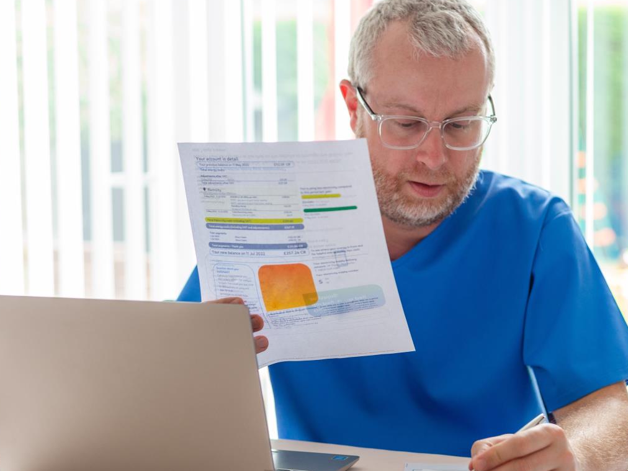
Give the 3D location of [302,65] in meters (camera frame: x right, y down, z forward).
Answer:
(-0.03, -0.48, 2.55)

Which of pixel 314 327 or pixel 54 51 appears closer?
pixel 314 327

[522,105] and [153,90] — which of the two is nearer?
[522,105]

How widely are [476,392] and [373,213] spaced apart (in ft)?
1.49

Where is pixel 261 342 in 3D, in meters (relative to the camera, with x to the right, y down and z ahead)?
(-0.07, 0.14, 1.19)

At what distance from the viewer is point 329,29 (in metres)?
2.50

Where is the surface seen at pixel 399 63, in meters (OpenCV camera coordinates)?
(0.14, -0.27, 1.43)

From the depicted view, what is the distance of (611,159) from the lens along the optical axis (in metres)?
2.19

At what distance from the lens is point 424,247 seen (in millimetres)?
1479

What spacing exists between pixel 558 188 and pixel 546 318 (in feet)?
3.03

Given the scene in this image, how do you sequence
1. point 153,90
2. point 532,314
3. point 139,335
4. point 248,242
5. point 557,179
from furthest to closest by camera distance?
1. point 153,90
2. point 557,179
3. point 532,314
4. point 248,242
5. point 139,335

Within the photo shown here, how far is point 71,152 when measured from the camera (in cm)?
279

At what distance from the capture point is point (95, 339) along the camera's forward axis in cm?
95

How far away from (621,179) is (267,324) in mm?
1300

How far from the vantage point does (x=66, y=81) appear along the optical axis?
2769 mm

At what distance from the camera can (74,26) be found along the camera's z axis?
2768 millimetres

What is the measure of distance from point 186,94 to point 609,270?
128cm

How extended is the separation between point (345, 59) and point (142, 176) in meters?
0.71

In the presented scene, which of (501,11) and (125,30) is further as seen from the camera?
(125,30)

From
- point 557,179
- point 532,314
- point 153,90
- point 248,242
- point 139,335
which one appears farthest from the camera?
point 153,90

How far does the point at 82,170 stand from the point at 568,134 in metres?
1.47

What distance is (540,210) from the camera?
1455 mm

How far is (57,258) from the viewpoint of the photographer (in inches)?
113
